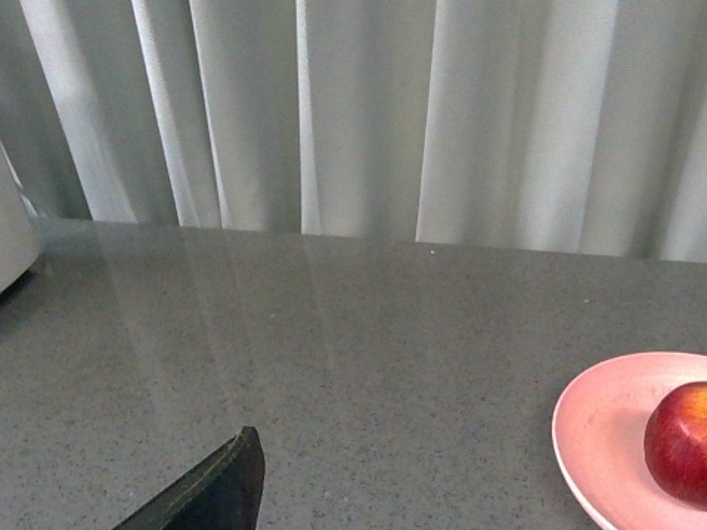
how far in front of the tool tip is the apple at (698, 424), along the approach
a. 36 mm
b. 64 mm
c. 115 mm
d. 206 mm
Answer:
d. 206 mm
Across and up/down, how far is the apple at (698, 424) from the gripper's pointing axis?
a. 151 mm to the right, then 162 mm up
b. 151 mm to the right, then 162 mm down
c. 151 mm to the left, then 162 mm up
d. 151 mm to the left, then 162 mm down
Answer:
b. 151 mm to the right, then 162 mm down
